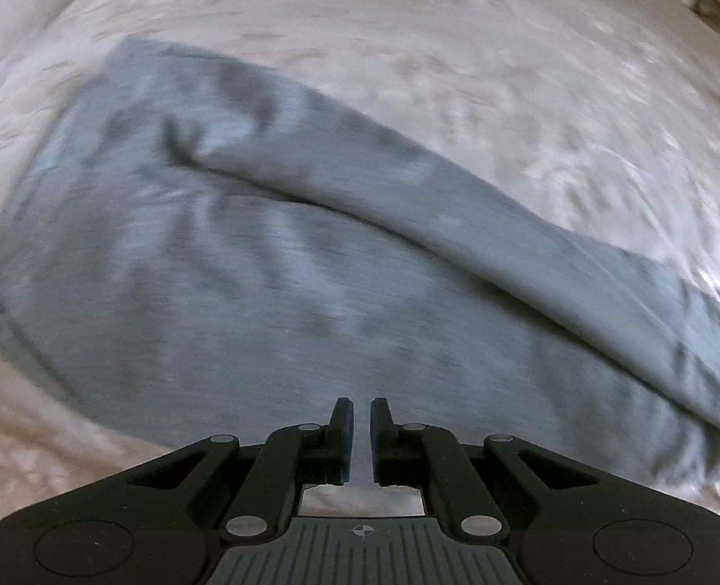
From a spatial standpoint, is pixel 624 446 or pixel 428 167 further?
pixel 428 167

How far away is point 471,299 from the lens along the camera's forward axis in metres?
0.255

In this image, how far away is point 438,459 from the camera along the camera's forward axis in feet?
0.262

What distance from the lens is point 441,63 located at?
0.372m

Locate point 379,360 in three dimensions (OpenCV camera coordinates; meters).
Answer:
(0.012, 0.041, 0.238)

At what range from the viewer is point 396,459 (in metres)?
0.089

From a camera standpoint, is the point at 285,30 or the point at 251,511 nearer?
the point at 251,511

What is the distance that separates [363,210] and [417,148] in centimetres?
8.7

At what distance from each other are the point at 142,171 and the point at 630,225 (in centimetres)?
42.9

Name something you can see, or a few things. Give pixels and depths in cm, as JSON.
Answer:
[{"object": "wrinkled white bedsheet", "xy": [500, 101], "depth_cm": 35.3}]

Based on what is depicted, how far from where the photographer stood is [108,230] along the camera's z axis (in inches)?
10.06

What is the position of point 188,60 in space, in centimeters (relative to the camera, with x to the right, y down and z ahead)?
(-20.1, -27.8, 38.1)

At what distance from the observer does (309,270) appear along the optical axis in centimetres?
25.6

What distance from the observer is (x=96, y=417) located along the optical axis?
0.203 meters

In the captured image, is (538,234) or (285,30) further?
(285,30)

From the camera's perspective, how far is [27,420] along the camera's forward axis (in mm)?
196

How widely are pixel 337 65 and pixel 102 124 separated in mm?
256

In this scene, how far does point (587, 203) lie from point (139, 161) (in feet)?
1.289
